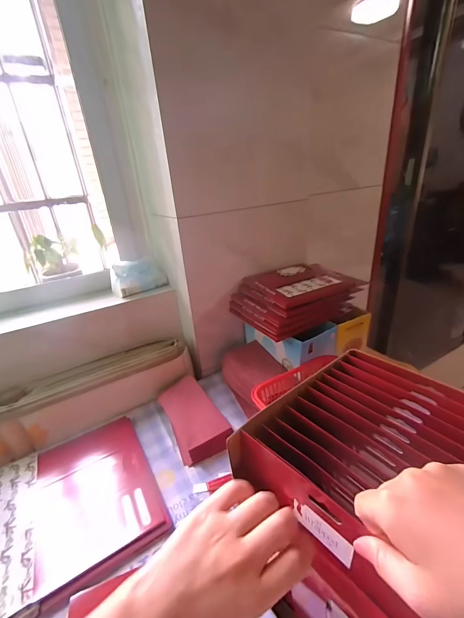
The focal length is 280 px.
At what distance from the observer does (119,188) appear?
0.73 metres

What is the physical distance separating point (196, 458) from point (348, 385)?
330mm

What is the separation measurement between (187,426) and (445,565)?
47.0 centimetres

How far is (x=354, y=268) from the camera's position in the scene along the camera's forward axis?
66.48 inches

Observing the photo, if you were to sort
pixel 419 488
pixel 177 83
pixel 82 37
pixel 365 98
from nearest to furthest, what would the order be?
1. pixel 419 488
2. pixel 177 83
3. pixel 82 37
4. pixel 365 98

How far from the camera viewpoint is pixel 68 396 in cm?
57.6

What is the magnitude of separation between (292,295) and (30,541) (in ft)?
1.93

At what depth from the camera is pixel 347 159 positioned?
1.01m

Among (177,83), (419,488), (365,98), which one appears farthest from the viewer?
(365,98)

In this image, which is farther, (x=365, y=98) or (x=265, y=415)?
(x=365, y=98)

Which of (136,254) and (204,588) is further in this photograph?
(136,254)

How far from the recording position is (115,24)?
23.20 inches

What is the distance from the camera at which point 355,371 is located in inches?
14.57

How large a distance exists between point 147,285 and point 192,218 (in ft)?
0.76

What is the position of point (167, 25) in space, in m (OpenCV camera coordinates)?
(-0.111, -0.487, 0.484)

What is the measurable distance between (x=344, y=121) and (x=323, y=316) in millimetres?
751

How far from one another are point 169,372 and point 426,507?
58.4 centimetres

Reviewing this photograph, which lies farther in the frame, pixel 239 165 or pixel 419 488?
pixel 239 165

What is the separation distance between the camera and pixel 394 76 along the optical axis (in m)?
0.88

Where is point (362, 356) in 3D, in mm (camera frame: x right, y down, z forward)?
(177, 65, 381)

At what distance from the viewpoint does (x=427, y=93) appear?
1.09 metres

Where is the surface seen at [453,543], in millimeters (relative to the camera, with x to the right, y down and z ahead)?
(114, 121, 145)

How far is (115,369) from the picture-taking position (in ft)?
2.09
